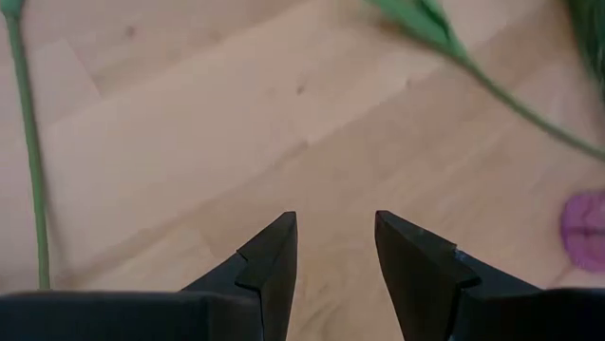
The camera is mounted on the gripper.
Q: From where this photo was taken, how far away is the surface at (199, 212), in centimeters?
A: 20 centimeters
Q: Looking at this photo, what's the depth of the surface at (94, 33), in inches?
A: 8 inches
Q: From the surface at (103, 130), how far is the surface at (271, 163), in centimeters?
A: 11 centimeters
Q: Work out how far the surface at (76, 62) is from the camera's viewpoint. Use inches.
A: 8 inches
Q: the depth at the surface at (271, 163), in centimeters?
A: 21 centimeters
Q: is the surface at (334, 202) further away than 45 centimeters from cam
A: no
